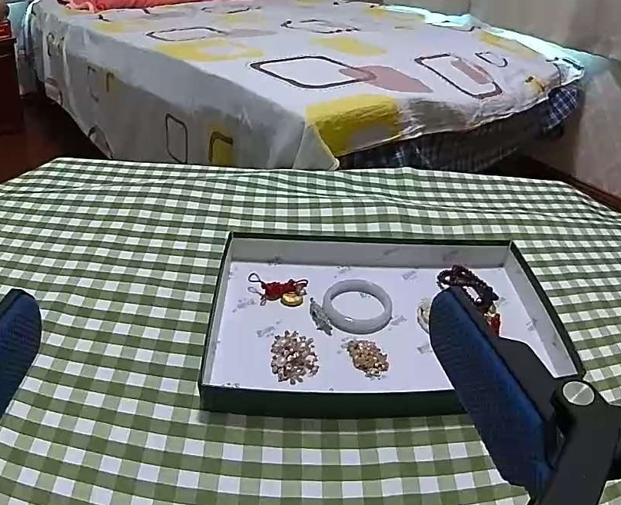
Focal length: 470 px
Prompt: Checking: how far is the spot at pixel [156, 153] from my camera right now?
[1] 112.7cm
[2] 54.4cm
Response: [1] 112.7cm

Prompt: Say the depth of the spot at pixel [449, 84].
[1] 170.9cm
[2] 44.2cm
[3] 108.9cm
[4] 69.4cm
Response: [3] 108.9cm

Prompt: Which is nearest the camera out of the spot at pixel [189, 218] and the spot at pixel [608, 151]?
[1] the spot at pixel [189, 218]
[2] the spot at pixel [608, 151]
Response: [1] the spot at pixel [189, 218]

Prompt: Camera-wise, the spot at pixel [326, 354] or the spot at pixel [42, 22], which is closer?
[1] the spot at pixel [326, 354]
[2] the spot at pixel [42, 22]
Response: [1] the spot at pixel [326, 354]

